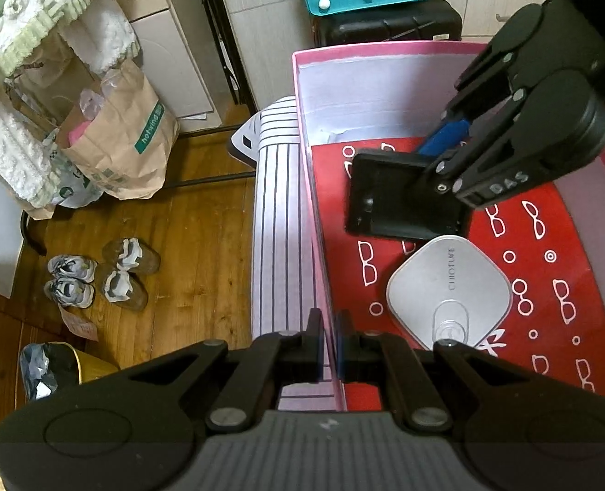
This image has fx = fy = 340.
Looking through the camera, the black suitcase at (386, 22) is about 62.9 cm away.
Along the camera's viewing axis, the brown paper bag at (120, 136) is 78.3 cm out.
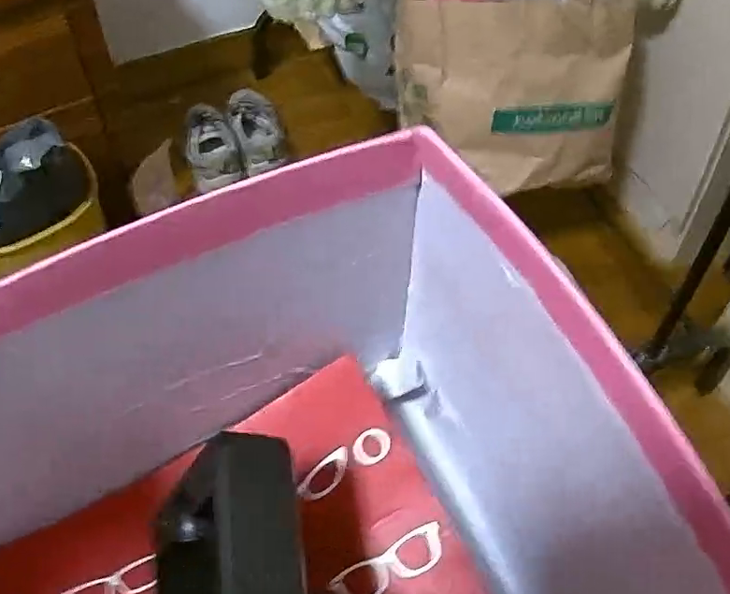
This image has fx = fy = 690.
Looking through the camera, the spot at pixel (583, 204) is about 123.4 cm away.
Along the camera's viewing axis, the pink box at (622, 389) is 12.7 cm out.
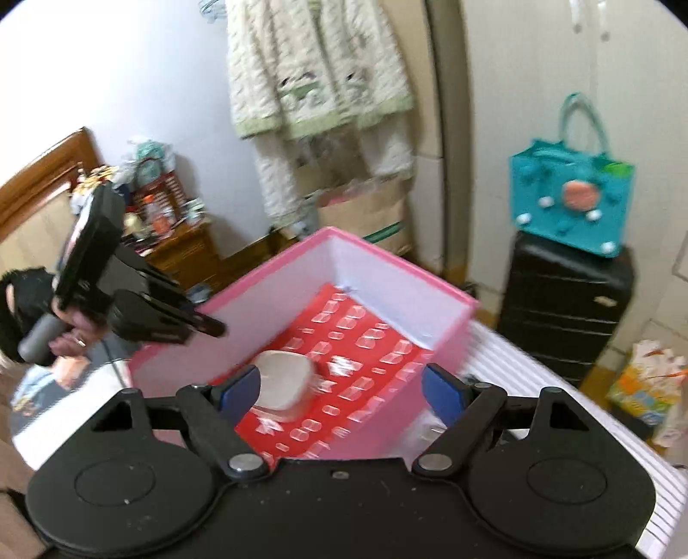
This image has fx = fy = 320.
Looking through the camera, the black suitcase at (562, 309) is about 66.8 cm away.
Along the camera's viewing axis, the spot at pixel (267, 432) is 30.0 cm out.
